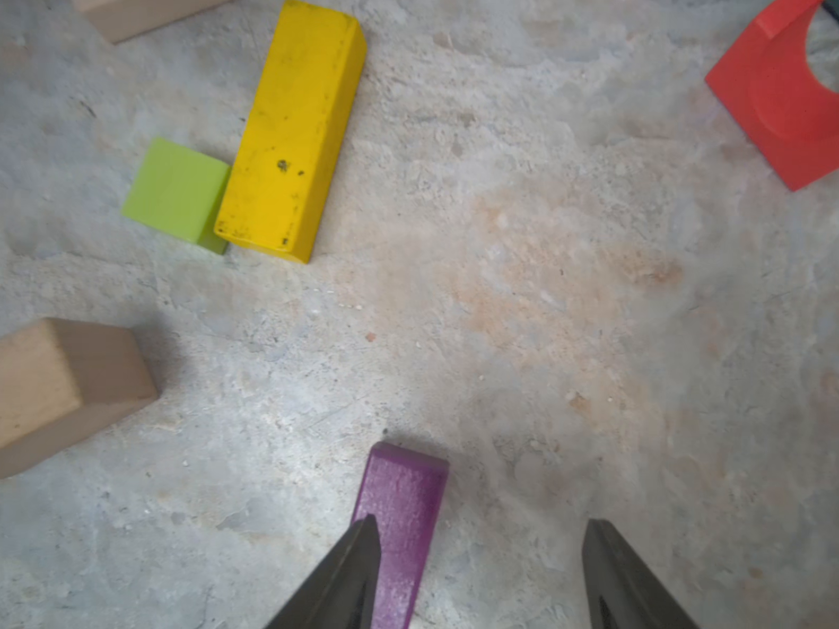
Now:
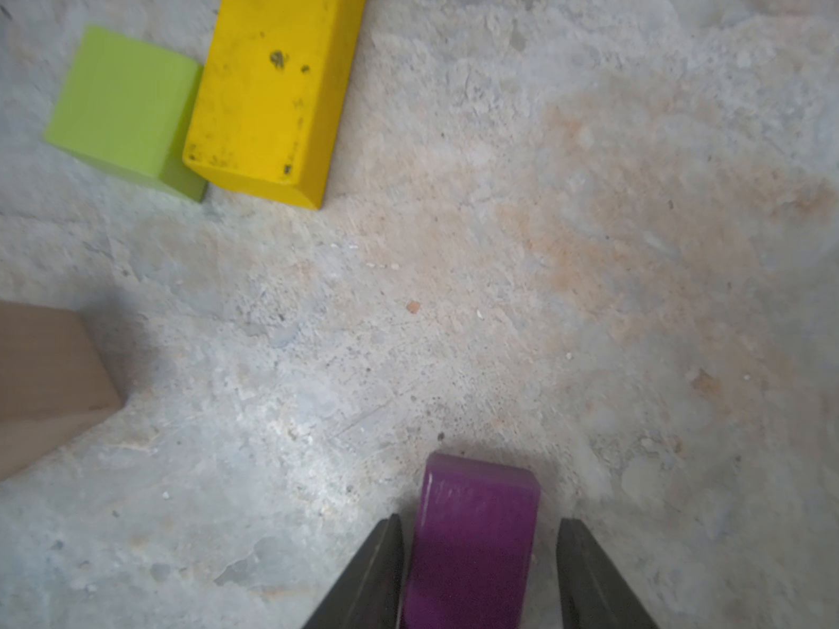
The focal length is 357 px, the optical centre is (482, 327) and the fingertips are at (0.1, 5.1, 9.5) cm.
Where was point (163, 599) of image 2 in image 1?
[178, 537]
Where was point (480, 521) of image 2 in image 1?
[408, 494]
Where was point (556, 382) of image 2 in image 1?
[471, 396]
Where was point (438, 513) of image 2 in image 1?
[379, 487]
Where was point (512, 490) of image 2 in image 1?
[434, 473]
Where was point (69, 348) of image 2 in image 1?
[126, 355]
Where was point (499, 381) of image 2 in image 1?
[429, 393]
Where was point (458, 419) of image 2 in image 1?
[398, 419]
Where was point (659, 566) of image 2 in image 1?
[538, 533]
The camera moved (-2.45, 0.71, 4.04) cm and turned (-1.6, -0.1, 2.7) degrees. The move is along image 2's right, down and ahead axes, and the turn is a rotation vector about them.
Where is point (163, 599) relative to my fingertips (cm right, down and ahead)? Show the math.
Match in image 1: (178, 537)
Lens distortion: small
Corrected for the turn = (178, 537) rotated by (1.6, 0.1, -2.7) degrees = (194, 537)
Disparity in y = 537 − 599 = -62 px
Pixels from centre = 537 − 327 = 210 px
Depth = (focal length × move down − pixels from centre × move ahead) ÷ disparity = (357 × 0.71 − 210 × 4.04) ÷ (-62) = (253.47 − 848.4) ÷ (-62) = -594.93 ÷ (-62) = 9.6 cm
Right of the camera ≈ -8.6 cm
Down from the camera ≈ 6.8 cm
Offset = (right, down, depth) − fingertips = (-8.6, 6.8, 9.6) − (0.1, 5.1, 9.5) = (-8.7, 1.7, 0.1) cm
Between the fingers? no
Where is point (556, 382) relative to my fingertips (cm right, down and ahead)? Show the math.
Match in image 1: (471, 396)
Lens distortion: small
Corrected for the turn = (471, 396) rotated by (1.6, 0.1, -2.7) degrees = (475, 386)
Disparity in x = 475 − 556 = -81 px
Pixels from centre = 475 − 482 = -7 px
Depth = (focal length × move right − pixels from centre × move ahead) ÷ disparity = (357 × (-2.45) − (-7) × 4.04) ÷ (-81) = (-874.65 − (-28.28)) ÷ (-81) = -846.37 ÷ (-81) = 10.4 cm
Right of the camera = (x − centre x) × depth ÷ focal length = (556 − 482) × 10.4 ÷ 357 = 2.2 cm
Down from the camera = (y − centre y) × depth ÷ focal length = (382 − 327) × 10.4 ÷ 357 = 1.6 cm
Offset = (right, down, depth) − fingertips = (2.2, 1.6, 10.4) − (0.1, 5.1, 9.5) = (2.1, -3.5, 0.9) cm
Between the fingers? no
